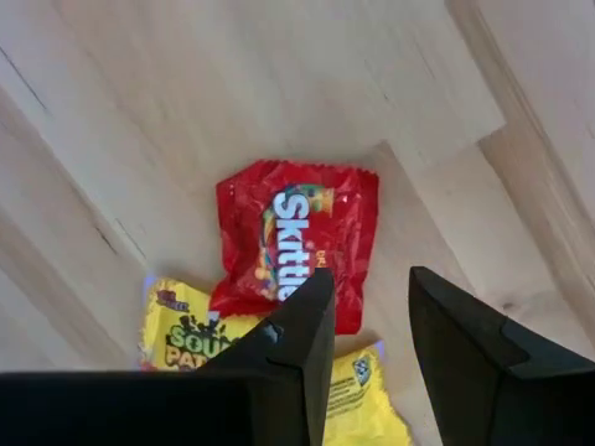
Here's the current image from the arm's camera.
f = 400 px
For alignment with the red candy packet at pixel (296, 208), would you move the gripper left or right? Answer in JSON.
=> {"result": "left"}
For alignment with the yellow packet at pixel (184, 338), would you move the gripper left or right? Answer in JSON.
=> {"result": "left"}
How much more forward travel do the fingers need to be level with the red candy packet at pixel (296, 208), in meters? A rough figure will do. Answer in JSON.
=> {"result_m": 0.06}
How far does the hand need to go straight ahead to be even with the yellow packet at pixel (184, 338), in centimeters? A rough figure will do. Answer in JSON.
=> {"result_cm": 6}
